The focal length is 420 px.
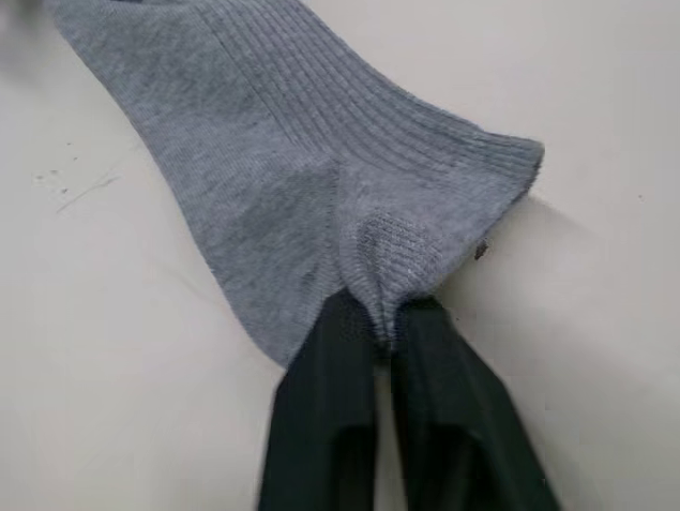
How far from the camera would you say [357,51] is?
0.140 m

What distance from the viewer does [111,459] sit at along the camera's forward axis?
9.7cm

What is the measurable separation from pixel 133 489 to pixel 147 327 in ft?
0.122

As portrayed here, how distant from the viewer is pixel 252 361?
9.8 centimetres

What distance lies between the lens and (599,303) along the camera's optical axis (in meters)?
0.100

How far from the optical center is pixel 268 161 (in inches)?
4.51

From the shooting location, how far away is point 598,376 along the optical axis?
0.094m

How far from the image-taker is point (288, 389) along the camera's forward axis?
6.6 centimetres

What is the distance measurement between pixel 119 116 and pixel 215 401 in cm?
10.3

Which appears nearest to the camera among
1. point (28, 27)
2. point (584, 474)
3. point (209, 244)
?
point (584, 474)

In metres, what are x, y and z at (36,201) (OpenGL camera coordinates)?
(-0.097, 0.017, -0.131)

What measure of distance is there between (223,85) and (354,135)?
4.7 centimetres

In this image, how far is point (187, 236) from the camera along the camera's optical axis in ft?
0.375

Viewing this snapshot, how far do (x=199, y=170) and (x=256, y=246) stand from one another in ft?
0.106

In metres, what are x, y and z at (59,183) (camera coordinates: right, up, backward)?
(-0.091, 0.023, -0.133)

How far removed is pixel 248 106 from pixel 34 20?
0.394 feet

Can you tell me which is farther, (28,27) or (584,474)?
(28,27)

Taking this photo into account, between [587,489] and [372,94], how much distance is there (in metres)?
0.110

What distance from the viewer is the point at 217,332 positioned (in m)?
0.103

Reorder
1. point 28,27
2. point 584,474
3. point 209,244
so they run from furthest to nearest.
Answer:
point 28,27
point 209,244
point 584,474

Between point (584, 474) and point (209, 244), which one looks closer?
point (584, 474)

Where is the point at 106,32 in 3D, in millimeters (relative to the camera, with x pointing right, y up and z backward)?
(-82, 78, -144)

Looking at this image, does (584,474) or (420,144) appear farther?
(420,144)
